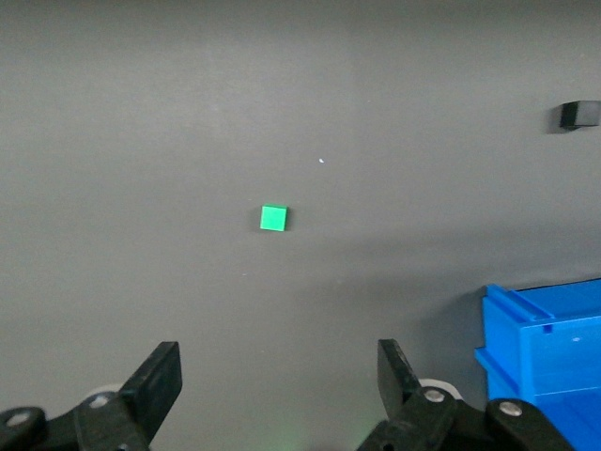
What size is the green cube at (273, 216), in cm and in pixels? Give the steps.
True span ≈ 3.8 cm
Endpoints: (272, 229), (275, 205)
Apparent span = sqrt((275 - 272)^2 + (229 - 205)^2) = 24 px
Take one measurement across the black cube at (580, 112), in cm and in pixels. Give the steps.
True span ≈ 3.6 cm
Endpoints: (580, 101), (580, 126)
Apparent span = 126 - 101 = 25 px
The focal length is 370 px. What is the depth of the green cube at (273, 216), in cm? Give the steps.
Distance from the camera = focal length * true span / apparent span = 370 * 3.8 / 24 = 58.6 cm
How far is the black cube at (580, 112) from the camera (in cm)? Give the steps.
Distance from the camera = focal length * true span / apparent span = 370 * 3.6 / 25 = 53.3 cm
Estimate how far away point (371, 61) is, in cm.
54.0
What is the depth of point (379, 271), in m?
0.61
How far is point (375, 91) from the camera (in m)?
0.55
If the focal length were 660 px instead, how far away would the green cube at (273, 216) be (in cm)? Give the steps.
Distance from the camera = focal length * true span / apparent span = 660 * 3.8 / 24 = 104.5 cm
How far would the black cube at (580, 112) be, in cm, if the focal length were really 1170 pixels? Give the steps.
Distance from the camera = focal length * true span / apparent span = 1170 * 3.6 / 25 = 168.5 cm
